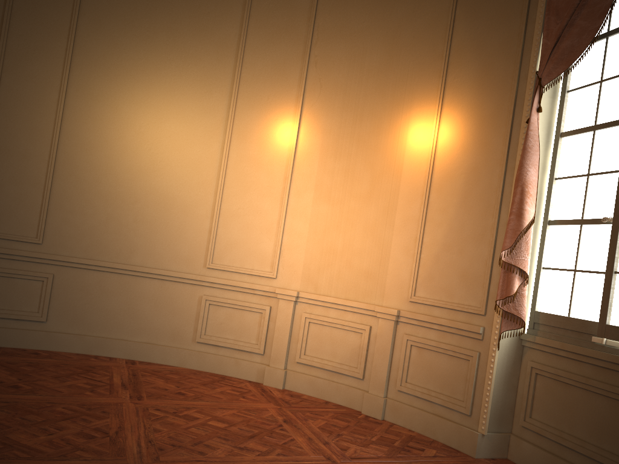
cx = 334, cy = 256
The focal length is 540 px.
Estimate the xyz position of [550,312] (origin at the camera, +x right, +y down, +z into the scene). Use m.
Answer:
(1.46, 0.37, 3.62)

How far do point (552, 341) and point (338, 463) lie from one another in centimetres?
159

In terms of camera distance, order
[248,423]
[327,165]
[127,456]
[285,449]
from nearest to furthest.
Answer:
[127,456]
[285,449]
[248,423]
[327,165]

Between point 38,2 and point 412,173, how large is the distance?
3.73 m

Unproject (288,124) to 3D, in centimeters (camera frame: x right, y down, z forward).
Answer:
(-43, -124, 503)

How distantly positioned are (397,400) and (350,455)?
3.29 feet

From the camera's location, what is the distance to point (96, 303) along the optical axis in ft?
16.7

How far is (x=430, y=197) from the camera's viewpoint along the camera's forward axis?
427 centimetres

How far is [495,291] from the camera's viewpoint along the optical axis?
3739mm

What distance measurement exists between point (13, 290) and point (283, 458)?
328cm

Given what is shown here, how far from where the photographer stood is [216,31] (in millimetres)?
5182

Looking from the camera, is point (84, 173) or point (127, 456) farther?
point (84, 173)

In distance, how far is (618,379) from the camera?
3.09 meters

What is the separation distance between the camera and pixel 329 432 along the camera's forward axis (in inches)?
147

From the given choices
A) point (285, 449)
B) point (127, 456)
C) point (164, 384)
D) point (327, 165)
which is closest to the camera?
point (127, 456)

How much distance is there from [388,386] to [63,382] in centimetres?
248

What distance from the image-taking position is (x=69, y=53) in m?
4.96

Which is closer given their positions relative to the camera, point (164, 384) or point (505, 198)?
point (505, 198)

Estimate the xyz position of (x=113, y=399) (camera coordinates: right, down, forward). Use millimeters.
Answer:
(-1553, 1008, 3778)

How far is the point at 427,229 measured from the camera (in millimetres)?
4254

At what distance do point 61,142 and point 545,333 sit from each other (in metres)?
4.47

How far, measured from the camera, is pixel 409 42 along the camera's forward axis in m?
4.56

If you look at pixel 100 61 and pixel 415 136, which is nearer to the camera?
pixel 415 136
